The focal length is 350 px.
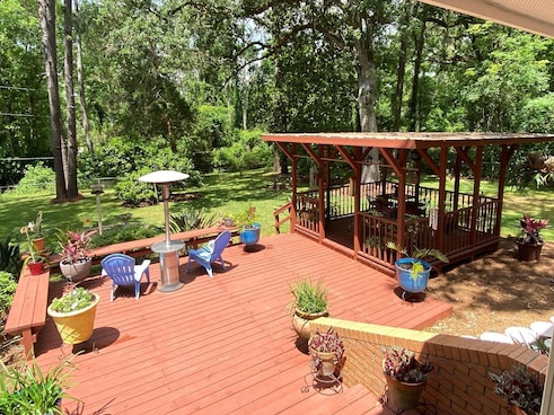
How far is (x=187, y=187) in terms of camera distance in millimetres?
17102

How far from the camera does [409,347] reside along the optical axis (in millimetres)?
3206

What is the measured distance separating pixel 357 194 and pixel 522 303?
3.22m

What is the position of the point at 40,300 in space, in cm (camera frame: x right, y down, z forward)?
(-332, 129, 508)

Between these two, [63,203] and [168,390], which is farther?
[63,203]

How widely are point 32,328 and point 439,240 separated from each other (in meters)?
6.59

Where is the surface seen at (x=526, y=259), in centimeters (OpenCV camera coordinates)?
(515, 106, 738)

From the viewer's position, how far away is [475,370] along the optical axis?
279cm

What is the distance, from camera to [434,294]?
19.8ft

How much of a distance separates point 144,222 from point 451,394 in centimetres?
1036

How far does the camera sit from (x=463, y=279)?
6.67m

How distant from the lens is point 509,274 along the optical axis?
6.84 metres

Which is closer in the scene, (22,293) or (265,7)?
(22,293)

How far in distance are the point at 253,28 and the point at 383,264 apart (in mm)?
12341

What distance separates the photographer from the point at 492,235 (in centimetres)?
803

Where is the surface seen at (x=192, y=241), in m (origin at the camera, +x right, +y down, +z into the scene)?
(-1.84, 0.73, 7.79)

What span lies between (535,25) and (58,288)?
7501 mm

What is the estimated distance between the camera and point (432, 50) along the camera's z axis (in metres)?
20.8

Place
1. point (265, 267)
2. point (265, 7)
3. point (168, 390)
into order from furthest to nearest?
point (265, 7) → point (265, 267) → point (168, 390)

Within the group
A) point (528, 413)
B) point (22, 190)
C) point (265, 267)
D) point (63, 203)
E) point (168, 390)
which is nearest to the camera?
point (528, 413)

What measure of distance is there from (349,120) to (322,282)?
45.9 feet

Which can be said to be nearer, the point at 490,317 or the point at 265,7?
the point at 490,317

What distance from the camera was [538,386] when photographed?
7.55 ft
